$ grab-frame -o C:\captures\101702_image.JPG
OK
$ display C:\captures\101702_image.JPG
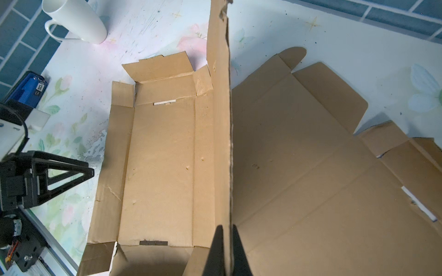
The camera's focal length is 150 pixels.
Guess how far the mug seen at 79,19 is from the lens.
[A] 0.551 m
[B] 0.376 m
[B]
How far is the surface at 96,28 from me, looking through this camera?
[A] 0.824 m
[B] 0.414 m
[B]
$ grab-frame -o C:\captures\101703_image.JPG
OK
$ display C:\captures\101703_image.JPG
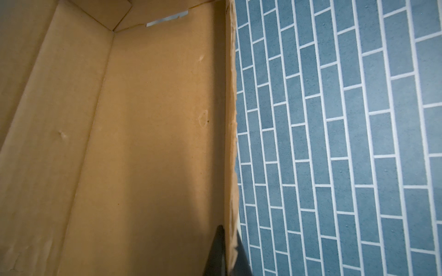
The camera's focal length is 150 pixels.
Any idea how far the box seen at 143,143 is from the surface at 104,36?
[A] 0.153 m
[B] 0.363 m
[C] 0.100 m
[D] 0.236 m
[A]
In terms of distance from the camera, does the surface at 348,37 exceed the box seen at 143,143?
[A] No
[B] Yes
[B]
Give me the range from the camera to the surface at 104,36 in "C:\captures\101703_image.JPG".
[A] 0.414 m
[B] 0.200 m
[B]
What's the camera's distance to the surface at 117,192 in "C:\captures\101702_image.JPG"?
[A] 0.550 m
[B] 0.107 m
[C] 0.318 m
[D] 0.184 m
[C]
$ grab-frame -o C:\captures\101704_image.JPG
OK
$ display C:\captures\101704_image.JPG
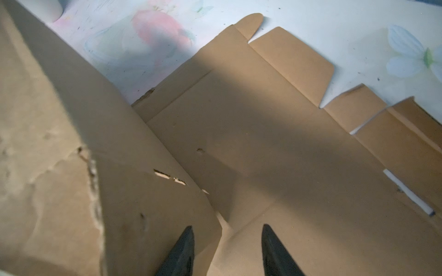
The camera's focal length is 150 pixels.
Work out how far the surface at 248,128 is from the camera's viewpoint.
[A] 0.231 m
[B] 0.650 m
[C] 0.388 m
[A]
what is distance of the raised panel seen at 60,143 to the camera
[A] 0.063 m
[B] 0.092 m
[A]
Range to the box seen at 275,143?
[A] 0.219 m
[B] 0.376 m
[A]
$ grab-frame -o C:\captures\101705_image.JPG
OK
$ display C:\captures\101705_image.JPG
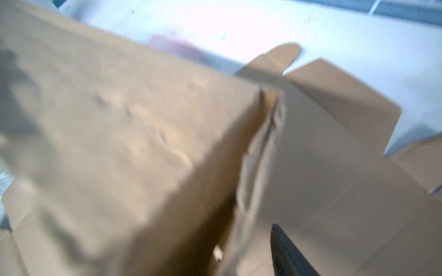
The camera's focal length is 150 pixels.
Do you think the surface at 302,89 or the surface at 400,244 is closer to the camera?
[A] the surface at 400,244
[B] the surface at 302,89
[A]
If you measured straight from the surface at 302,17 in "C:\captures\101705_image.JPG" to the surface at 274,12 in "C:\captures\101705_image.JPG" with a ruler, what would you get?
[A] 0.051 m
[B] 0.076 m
[A]
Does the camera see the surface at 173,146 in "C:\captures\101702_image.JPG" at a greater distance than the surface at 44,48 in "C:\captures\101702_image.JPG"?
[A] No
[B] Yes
[A]
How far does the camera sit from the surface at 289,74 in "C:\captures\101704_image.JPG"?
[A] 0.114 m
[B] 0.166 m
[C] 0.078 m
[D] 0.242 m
[D]
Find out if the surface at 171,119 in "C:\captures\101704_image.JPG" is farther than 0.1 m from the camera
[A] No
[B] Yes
[B]
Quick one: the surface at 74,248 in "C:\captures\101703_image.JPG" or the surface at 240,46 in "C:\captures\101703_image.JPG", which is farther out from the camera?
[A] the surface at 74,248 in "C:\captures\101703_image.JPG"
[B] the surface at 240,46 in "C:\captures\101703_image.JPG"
[B]
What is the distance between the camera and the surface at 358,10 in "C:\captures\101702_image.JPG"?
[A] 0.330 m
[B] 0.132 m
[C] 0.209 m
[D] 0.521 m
[A]
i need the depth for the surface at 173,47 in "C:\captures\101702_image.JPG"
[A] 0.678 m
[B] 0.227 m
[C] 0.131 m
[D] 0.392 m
[D]
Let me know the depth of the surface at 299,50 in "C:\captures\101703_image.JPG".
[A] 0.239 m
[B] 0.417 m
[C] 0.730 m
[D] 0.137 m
[B]
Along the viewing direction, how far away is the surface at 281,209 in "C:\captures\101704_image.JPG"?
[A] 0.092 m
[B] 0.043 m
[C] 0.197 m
[C]
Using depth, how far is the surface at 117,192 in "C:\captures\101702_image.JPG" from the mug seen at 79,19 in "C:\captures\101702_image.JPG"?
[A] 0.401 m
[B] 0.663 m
[A]
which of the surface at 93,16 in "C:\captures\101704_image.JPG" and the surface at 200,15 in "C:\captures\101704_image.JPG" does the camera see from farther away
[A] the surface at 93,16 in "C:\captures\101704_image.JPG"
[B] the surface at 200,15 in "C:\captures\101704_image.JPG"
[A]
